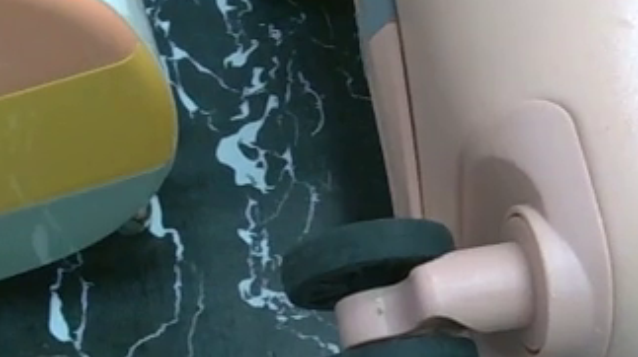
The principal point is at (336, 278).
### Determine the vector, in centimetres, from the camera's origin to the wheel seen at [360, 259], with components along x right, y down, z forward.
(0.7, -0.5, 24.0)

